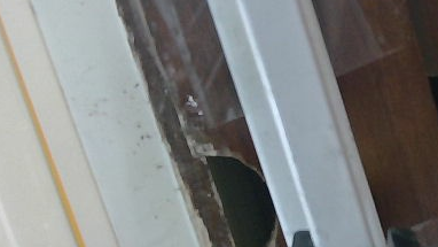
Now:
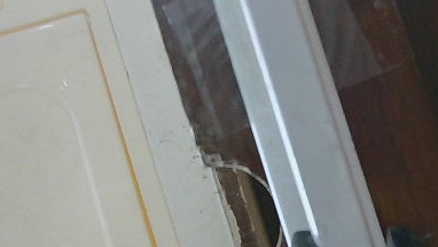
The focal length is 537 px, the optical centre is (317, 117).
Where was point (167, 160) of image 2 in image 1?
[102, 140]
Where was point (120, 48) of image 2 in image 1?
out of view
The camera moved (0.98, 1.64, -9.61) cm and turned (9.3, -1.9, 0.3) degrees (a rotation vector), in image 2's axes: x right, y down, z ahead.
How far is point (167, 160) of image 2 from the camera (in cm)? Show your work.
Same point in image 1: (102, 140)
Lens distortion: small
With the camera's turn undone = (102, 140) rotated by (-9.3, 1.9, -0.3) degrees = (119, 229)
Disparity in y = 229 − 160 = 69 px
Pixels from centre = 229 − 117 = 112 px
Depth = (focal length × move down − pixels from centre × move ahead) / disparity = (537 × 1.64 − 112 × (-9.61)) / 69 = (880.68 − (-1076.32)) / 69 = 1957 / 69 = 28.4 cm
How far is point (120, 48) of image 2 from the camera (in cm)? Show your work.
Same point in image 1: out of view, so can't triangulate
Depth ≈ 28.8 cm
